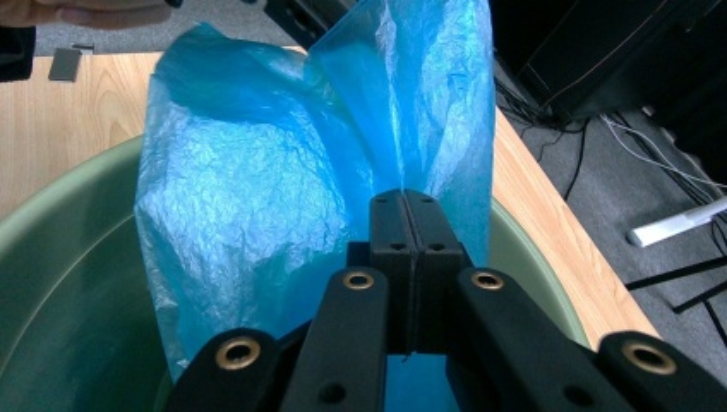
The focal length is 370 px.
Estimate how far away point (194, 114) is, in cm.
12.5
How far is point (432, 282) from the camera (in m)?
0.080
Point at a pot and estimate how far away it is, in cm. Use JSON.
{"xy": [59, 284], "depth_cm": 13.5}
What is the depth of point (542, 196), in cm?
47.7
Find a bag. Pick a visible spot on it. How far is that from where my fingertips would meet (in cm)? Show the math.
Where the fingertips would meet: pixel (392, 227), depth ~ 11.2 cm
Bag: pixel (258, 172), depth ~ 12.4 cm
Ahead = object depth - fingertip depth = 12.4 - 11.2 = 1.2 cm
Right of the fingertips ~ -4.4 cm
Down from the fingertips ~ -1.8 cm
Straight-line distance = sqrt(ahead**2 + right**2 + down**2) = sqrt(1.2**2 + (-4.4)**2 + (-1.8)**2) = 4.9 cm
